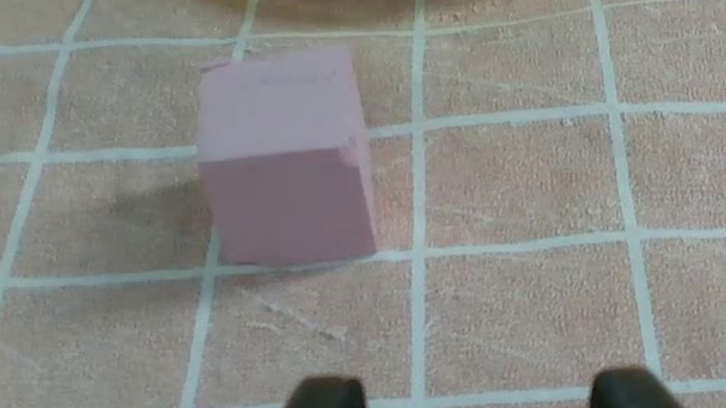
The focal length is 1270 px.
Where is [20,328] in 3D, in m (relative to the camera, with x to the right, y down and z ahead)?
(-0.076, 0.028, 0.290)

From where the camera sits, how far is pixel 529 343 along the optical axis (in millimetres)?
266

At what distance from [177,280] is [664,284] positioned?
109 mm

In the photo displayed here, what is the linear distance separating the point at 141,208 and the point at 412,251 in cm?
6.9

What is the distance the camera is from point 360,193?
0.28m

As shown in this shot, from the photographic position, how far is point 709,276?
0.27 metres

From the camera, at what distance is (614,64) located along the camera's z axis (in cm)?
32.3

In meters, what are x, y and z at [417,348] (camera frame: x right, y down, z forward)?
(0.011, 0.030, 0.270)

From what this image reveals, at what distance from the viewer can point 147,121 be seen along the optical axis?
0.33 metres

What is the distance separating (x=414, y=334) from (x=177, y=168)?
0.272 ft

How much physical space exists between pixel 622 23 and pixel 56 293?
0.16 meters

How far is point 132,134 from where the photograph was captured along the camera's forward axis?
1.086 feet

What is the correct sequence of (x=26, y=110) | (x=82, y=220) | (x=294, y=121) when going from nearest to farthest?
(x=294, y=121), (x=82, y=220), (x=26, y=110)

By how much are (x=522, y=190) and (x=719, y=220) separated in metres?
0.04

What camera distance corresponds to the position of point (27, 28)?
14.56 inches

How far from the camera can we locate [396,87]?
1.079 feet

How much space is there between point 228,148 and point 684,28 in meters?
0.13

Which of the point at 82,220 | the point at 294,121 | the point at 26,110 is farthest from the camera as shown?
the point at 26,110

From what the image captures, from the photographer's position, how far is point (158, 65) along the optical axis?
350mm

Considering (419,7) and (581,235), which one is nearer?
(581,235)

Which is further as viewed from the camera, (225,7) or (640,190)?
(225,7)

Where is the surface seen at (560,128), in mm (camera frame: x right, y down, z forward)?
(48, -18, 310)

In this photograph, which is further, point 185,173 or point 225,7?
point 225,7
